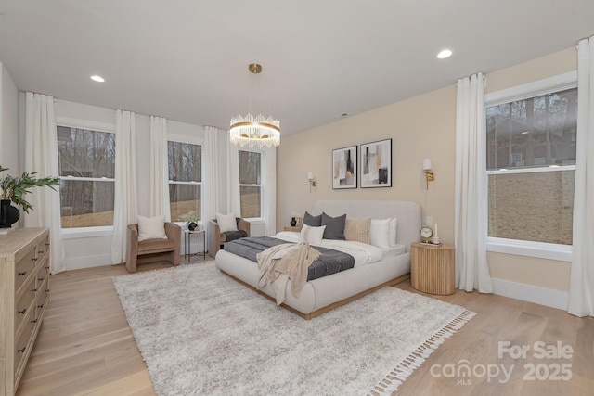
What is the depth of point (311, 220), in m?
4.551
